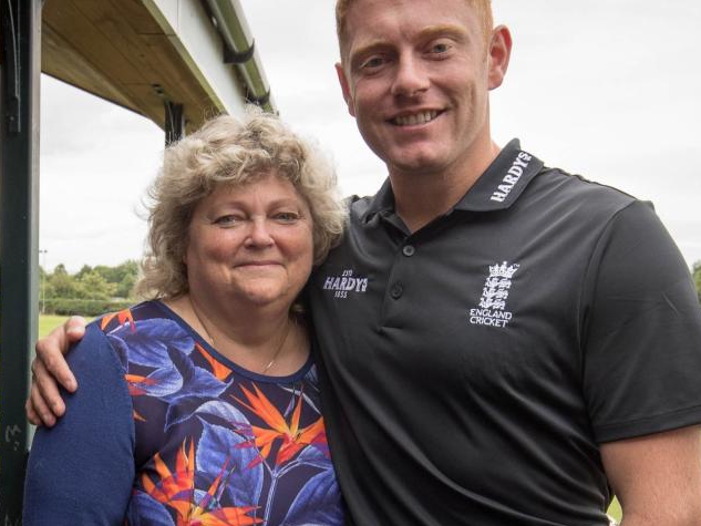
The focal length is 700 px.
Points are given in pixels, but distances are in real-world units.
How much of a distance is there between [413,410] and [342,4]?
1096 mm

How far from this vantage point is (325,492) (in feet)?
5.86

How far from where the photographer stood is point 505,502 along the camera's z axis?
155cm

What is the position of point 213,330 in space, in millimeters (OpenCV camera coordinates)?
(-374, 184, 1924)

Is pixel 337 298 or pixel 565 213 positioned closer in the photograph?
pixel 565 213

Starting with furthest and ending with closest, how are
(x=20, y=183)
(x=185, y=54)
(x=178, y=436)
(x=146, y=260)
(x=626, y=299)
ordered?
(x=185, y=54) > (x=20, y=183) > (x=146, y=260) > (x=178, y=436) > (x=626, y=299)

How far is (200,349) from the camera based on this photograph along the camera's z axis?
184 cm

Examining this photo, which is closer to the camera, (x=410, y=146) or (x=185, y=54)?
(x=410, y=146)

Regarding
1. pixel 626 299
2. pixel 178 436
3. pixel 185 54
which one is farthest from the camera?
pixel 185 54

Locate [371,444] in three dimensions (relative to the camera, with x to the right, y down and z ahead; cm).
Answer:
(5, 45, 171)

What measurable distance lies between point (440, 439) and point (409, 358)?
0.66ft

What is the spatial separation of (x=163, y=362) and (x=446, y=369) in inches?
27.8

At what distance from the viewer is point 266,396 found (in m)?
1.86

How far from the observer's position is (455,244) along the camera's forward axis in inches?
67.8

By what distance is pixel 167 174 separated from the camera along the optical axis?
1.96m

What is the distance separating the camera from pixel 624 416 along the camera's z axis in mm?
1366

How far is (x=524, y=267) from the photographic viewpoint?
1.56 metres

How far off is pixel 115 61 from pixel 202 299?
3.23 metres

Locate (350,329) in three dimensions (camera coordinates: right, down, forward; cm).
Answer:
(0, 18, 186)

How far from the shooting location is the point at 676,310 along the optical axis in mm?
1344

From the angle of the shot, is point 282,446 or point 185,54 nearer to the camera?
point 282,446

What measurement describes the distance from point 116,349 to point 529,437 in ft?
3.28

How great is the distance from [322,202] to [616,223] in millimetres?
855
